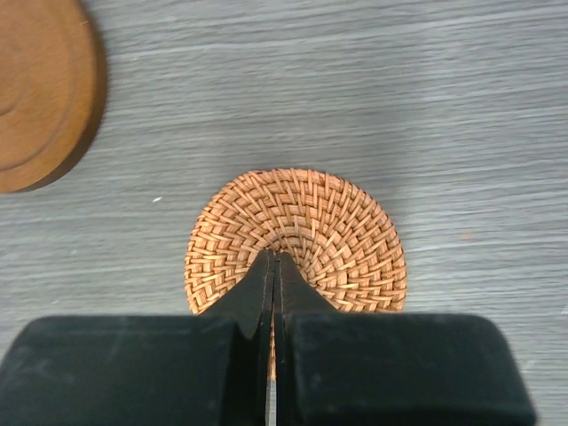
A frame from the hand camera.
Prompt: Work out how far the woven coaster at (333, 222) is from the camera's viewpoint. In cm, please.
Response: 15.0 cm

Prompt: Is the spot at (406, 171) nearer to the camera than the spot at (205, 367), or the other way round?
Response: the spot at (205, 367)

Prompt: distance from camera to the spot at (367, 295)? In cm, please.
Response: 15.0 cm

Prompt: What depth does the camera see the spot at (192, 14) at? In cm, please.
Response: 15.4 cm

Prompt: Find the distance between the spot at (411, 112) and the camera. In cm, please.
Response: 14.9 cm

